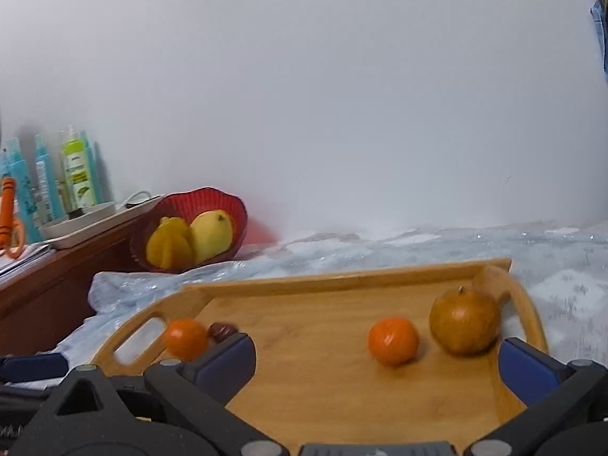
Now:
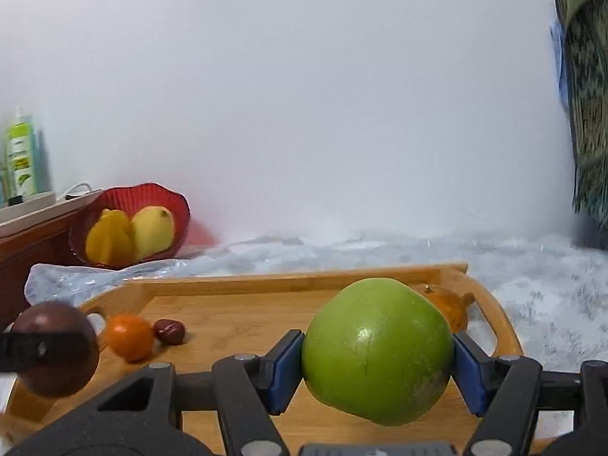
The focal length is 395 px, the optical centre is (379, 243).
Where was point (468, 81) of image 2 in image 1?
[512, 69]
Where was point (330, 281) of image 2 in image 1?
[378, 279]
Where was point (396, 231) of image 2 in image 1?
[451, 223]
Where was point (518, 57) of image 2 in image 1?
[561, 41]
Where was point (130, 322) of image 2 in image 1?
[185, 326]
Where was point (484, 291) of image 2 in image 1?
[520, 290]
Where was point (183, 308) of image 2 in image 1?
[237, 310]
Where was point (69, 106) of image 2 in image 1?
[122, 119]
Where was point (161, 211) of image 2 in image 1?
[218, 215]
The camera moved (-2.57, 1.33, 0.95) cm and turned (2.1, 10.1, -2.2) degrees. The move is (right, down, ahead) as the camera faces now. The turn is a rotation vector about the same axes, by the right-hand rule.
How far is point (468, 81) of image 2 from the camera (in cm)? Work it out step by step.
Match in image 1: (512, 69)
Lens distortion: too large to triangulate
Depth by eye ≈ 65.0 cm
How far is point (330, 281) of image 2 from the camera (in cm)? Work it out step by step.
Match in image 1: (378, 279)
Lens distortion: small
With the camera's turn undone = (378, 279) rotated by (-2.1, -10.1, 2.2) degrees = (306, 293)
Disparity in x = 306 - 330 = -24 px
Pixels from centre = 306 - 379 = -73 px
Depth = (focal length * move right - pixels from centre * move ahead) / disparity = (395 * (-2.57) - (-73) * 0.95) / (-24) = (-1015.15 - (-69.35)) / (-24) = -945.8 / (-24) = 39.4 cm
